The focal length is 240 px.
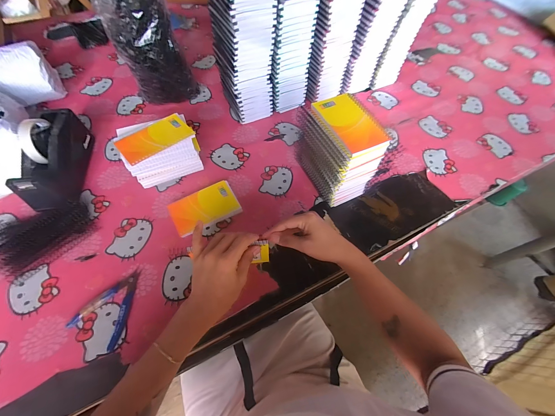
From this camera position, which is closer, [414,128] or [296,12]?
[296,12]

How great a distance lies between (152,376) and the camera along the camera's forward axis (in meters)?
0.308

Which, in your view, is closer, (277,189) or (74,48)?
(277,189)

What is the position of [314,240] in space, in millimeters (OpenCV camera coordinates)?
(56, 50, 371)

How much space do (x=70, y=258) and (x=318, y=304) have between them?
1.102 meters

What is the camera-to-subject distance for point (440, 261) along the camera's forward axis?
4.502 feet

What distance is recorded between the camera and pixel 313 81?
2.098ft

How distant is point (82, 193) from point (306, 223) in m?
0.490

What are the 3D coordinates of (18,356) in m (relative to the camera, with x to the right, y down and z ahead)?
(-0.398, 0.228, 0.376)

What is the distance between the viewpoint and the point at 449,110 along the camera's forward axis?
707 mm

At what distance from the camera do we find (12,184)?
43.4 cm

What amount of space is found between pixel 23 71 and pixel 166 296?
0.655 meters

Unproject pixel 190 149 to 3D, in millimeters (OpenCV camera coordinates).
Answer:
(-177, -117, 493)

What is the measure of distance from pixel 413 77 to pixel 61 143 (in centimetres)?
97.0

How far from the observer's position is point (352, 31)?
0.567 metres

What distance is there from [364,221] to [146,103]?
0.651 m

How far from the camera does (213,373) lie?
0.522 meters

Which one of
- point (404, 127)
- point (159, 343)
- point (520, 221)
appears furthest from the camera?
point (520, 221)

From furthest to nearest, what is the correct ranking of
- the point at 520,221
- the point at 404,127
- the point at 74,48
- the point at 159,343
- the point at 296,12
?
1. the point at 520,221
2. the point at 74,48
3. the point at 404,127
4. the point at 296,12
5. the point at 159,343

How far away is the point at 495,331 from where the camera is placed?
129.8 cm

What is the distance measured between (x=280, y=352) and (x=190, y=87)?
700 millimetres

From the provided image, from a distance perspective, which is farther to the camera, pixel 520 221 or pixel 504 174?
pixel 520 221

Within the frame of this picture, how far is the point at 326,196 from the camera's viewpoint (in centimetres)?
51.8
